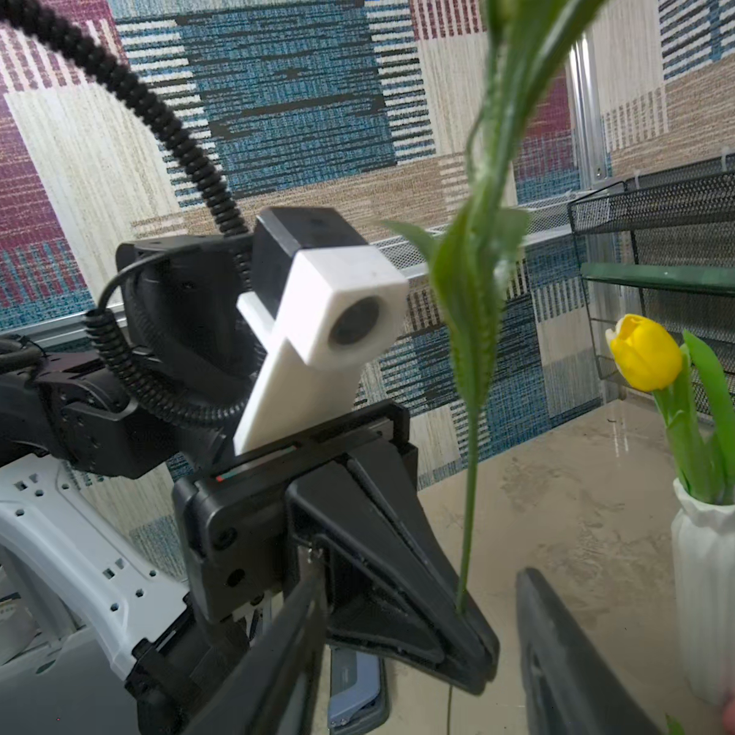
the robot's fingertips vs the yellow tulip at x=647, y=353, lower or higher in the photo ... Lower
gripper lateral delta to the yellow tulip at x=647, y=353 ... Right by 5.1 inches
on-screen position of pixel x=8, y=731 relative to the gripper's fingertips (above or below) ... Below
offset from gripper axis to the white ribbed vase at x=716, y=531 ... Right by 8.2 inches and down by 5.7 inches
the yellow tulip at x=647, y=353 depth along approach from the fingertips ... 6.1 inches
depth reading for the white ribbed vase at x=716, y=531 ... 11.6 inches
